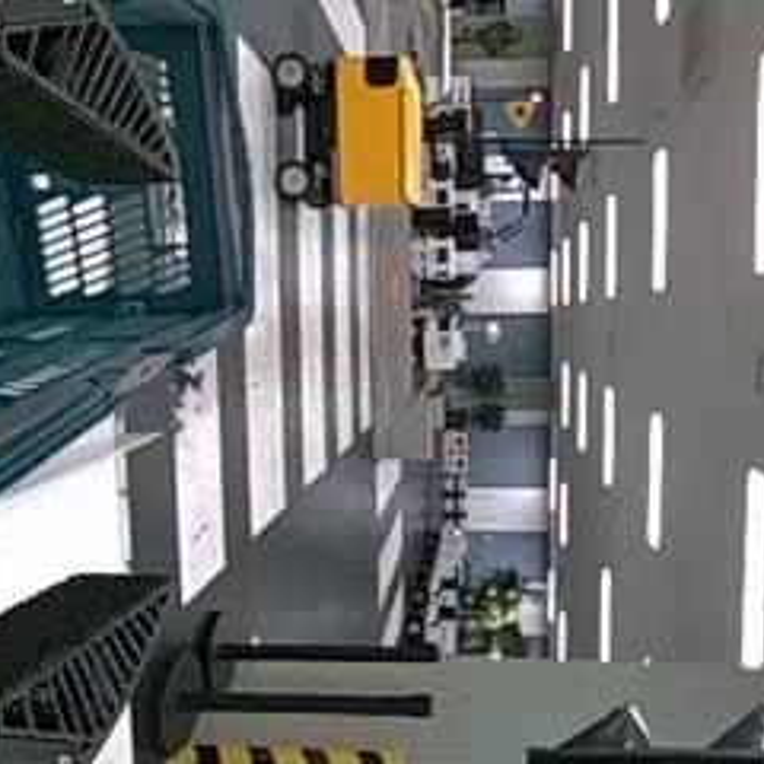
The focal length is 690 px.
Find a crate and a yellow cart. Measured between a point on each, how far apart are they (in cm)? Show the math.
Crate: pixel (55, 284), depth ≈ 46.4 cm
Yellow cart: pixel (354, 97), depth ≈ 342.8 cm
Gap in the image plane ≈ 134.8 cm
Depth gap = 342.8 − 46.4 = 296.4 cm
Distance = √(gap in the image plane² + depth gap²) = √(134.8² + 296.4²) = 325.6 cm
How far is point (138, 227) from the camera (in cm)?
45.3
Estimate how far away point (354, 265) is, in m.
5.577
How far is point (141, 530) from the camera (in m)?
2.147
